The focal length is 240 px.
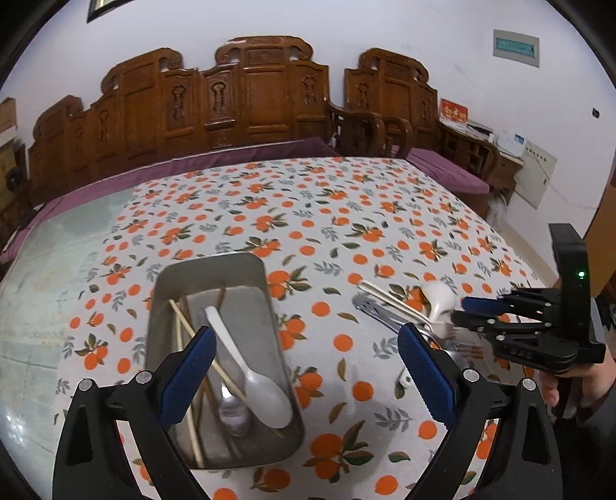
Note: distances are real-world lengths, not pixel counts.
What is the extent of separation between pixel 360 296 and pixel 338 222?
0.532 feet

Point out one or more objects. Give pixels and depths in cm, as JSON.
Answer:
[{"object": "white spoon", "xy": [254, 381], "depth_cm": 18.5}, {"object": "metal tray", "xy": [246, 269], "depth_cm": 26.5}, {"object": "metal spoon", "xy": [231, 412], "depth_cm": 17.2}]

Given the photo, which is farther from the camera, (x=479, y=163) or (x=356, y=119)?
(x=479, y=163)

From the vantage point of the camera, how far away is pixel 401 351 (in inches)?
4.25

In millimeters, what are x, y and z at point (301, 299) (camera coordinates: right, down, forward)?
(-7, 45, 278)

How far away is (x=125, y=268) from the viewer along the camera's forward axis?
0.970 feet

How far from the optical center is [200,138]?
101.6 centimetres

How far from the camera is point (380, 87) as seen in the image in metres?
1.086

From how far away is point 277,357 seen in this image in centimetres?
22.1

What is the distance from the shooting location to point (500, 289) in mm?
298

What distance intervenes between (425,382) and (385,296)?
0.210 metres

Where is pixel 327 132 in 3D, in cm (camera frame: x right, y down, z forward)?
(10.9, -70.7, 115.4)

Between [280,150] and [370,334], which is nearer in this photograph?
[370,334]

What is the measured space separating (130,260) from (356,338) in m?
0.359

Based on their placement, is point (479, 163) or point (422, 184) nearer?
point (422, 184)

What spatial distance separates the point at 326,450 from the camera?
155 millimetres

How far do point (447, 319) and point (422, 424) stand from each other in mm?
139

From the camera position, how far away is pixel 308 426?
6.79 inches
